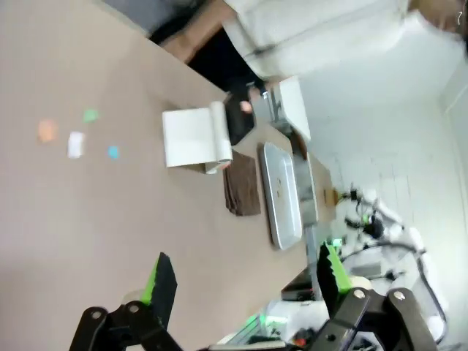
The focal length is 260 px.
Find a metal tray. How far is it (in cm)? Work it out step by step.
Location: (278, 177)
Endpoints: (273, 145), (289, 246)
Span in the image = √((289 − 273)² + (246 − 145)²) = 102 px
Actual span ≈ 36.5 cm
Depth = focal length × actual span ÷ span in the image = 260 × 36.5 ÷ 102 = 93.0 cm
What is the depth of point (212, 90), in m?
0.631
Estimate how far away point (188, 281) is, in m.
0.438
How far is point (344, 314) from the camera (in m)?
0.083
